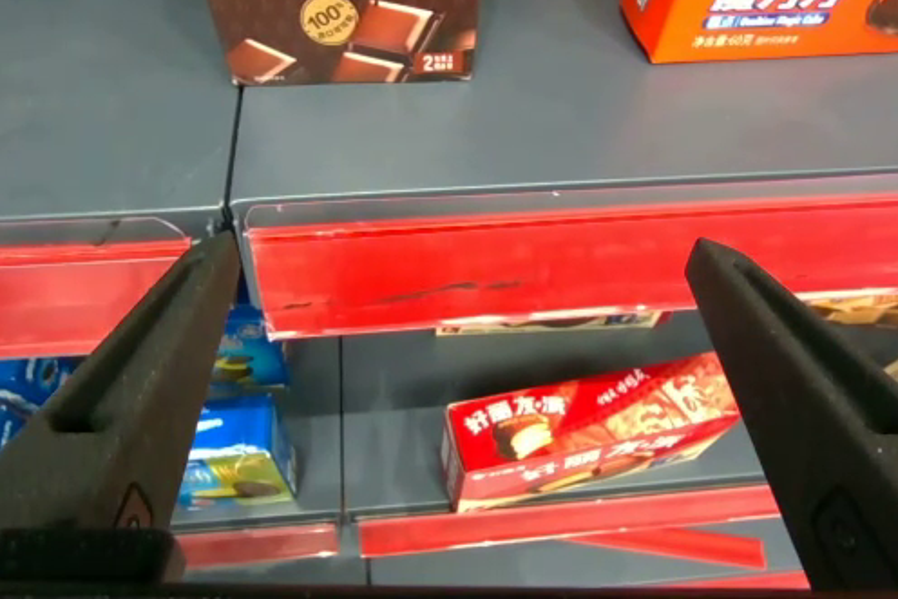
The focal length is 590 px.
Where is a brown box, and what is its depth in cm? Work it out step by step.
Pixel: (332, 13)
Endpoints: (214, 16), (477, 16)
Apparent size = 477 - 214 = 263 px
Real size ≈ 8.9 cm
Distance = focal length * real size / apparent size = 590 * 8.9 / 263 = 20.0 cm
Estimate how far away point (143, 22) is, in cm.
24.7
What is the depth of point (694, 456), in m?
0.529
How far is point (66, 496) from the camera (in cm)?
6.6
